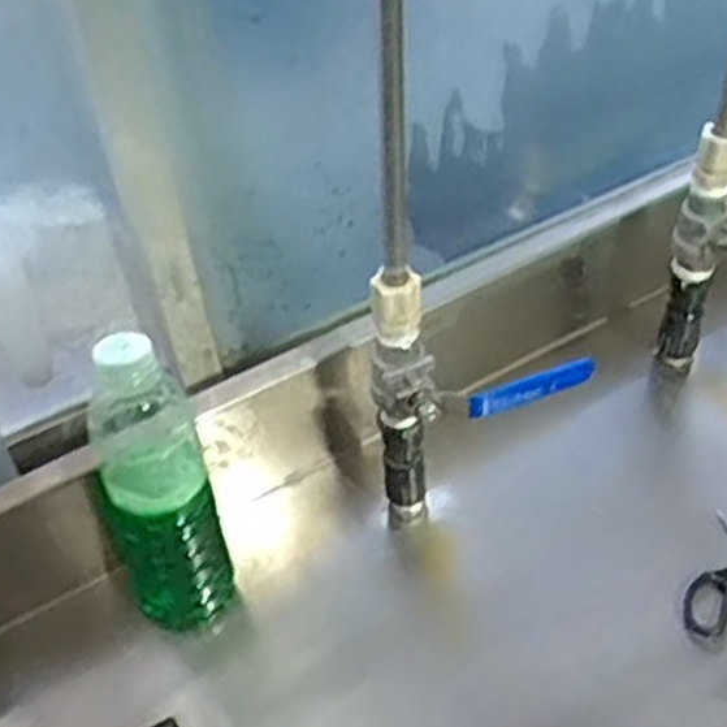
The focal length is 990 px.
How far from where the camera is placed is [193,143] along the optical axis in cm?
63.5

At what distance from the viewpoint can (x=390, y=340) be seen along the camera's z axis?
0.56 metres

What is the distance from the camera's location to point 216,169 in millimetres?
652

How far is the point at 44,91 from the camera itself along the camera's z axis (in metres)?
0.58

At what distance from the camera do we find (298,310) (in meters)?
0.75

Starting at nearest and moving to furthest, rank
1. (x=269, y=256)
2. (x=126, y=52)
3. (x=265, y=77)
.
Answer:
(x=126, y=52) → (x=265, y=77) → (x=269, y=256)

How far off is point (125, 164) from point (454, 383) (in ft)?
0.99

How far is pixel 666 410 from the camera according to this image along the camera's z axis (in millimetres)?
763

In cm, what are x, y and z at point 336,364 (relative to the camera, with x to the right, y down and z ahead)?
(-1.8, 0.1, 67.1)

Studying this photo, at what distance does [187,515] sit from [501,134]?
1.226 feet

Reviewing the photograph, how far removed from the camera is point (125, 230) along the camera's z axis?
0.67m

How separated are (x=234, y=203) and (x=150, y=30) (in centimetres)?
13.5

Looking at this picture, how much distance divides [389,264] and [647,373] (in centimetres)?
32.9

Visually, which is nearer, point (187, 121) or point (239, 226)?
point (187, 121)

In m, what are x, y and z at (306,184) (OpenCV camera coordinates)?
(-0.040, -0.124, 0.691)

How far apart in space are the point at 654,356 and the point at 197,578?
0.39m

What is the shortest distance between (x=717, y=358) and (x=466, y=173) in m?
0.26

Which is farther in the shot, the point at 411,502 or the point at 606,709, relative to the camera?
the point at 411,502

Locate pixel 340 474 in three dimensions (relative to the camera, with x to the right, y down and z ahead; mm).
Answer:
(-17, 81, 724)

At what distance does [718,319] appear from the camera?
2.727 ft

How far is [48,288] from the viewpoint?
66.6 centimetres

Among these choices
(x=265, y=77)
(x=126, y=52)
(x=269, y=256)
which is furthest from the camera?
(x=269, y=256)
